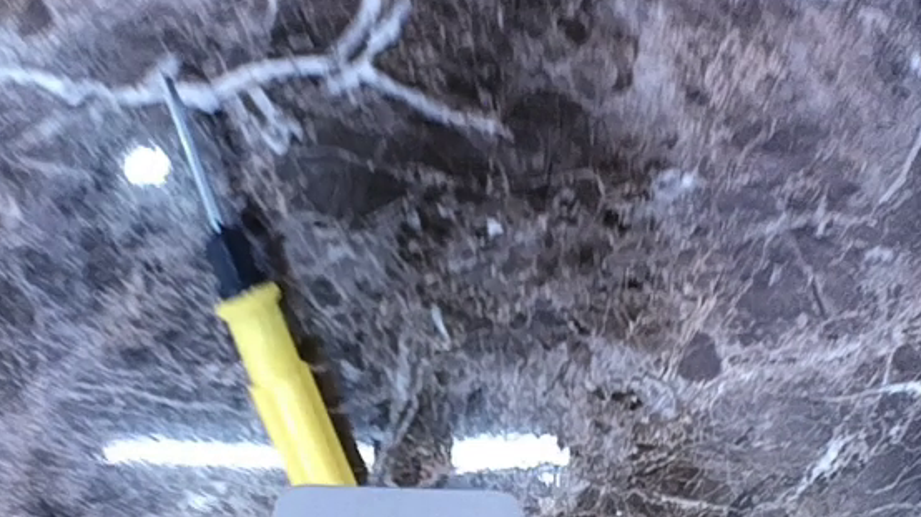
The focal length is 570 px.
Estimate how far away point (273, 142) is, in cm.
15.7
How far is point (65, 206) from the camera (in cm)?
16.6
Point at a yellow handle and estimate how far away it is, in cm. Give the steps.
Position in the image: (295, 416)
Edges: (257, 404), (312, 382)
Size in the image = sqrt((312 - 257)^2 + (404 - 382)^2) = 59 px
Real size ≈ 1.7 cm
Depth = focal length * real size / size in the image = 570 * 1.7 / 59 = 16.4 cm
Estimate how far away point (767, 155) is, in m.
0.145
